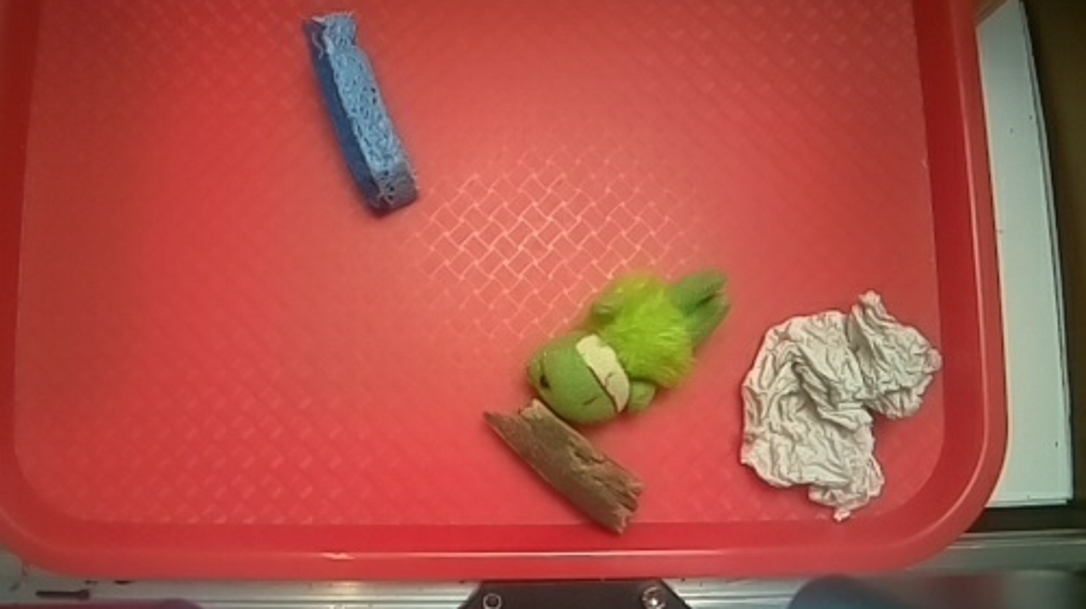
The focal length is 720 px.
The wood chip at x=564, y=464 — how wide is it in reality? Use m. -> It measures about 0.022 m.
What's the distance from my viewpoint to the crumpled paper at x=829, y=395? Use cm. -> That's 26.7 cm.
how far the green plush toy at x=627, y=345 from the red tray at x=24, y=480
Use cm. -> It comes to 24.3 cm.
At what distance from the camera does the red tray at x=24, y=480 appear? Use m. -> Looks like 0.281 m.
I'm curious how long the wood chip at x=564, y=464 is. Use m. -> I'd guess 0.062 m.
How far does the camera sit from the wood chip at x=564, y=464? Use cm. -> Approximately 26.6 cm.
